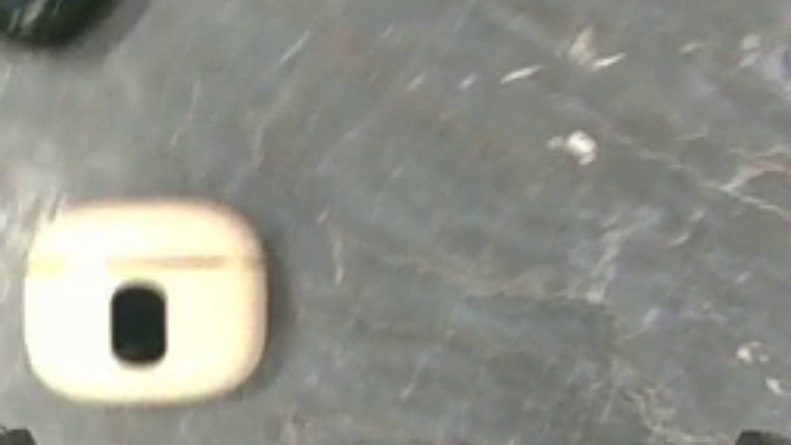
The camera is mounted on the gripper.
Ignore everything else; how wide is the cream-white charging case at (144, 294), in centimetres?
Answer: 5.2
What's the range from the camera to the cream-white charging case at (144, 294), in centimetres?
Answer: 26.3
